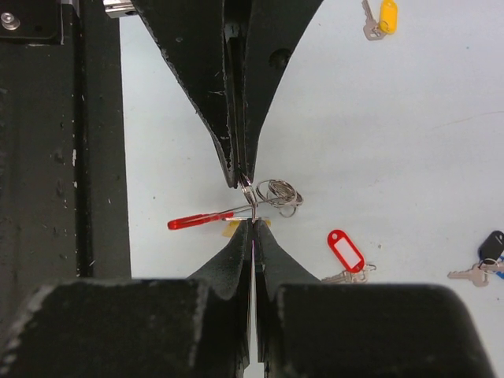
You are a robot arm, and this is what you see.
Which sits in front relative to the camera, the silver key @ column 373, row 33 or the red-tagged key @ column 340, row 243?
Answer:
the red-tagged key
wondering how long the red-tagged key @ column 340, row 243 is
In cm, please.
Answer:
4.8 cm
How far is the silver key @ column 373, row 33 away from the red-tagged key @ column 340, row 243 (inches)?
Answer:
9.9 in
